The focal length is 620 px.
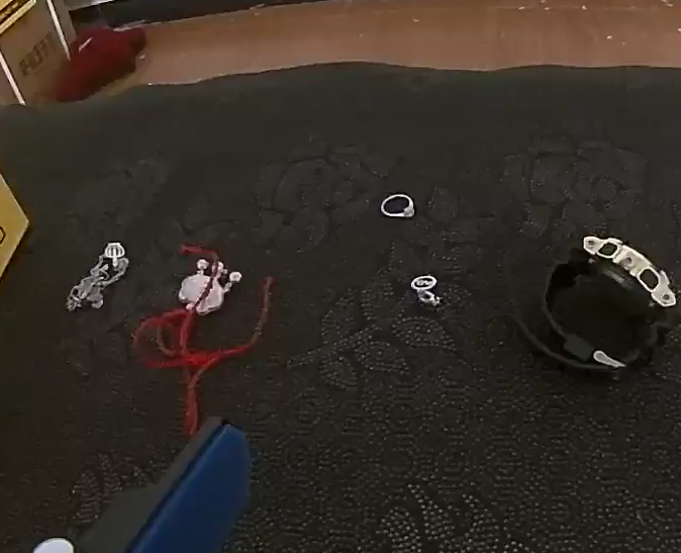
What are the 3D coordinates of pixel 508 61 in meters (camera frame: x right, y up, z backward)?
(0.344, 0.460, -1.228)

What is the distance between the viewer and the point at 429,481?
0.258 m

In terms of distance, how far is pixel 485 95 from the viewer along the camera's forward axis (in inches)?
16.82

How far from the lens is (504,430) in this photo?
0.871ft

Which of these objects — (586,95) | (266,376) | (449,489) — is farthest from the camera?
(586,95)

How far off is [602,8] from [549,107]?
1.168 metres

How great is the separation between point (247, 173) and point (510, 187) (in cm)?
17.9

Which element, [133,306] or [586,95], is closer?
[133,306]

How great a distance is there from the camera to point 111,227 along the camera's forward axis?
41.5 centimetres

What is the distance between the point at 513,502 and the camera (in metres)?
0.242

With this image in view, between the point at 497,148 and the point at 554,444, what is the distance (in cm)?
20.8

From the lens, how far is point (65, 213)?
0.439 metres

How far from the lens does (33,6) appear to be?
1.336m

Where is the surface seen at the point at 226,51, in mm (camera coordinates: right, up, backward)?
(-310, 556, -1488)

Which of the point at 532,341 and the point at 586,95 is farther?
the point at 586,95

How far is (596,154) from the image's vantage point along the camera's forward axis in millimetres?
368

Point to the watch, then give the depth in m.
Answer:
(600, 308), 0.271 m

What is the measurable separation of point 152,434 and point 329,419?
0.096m
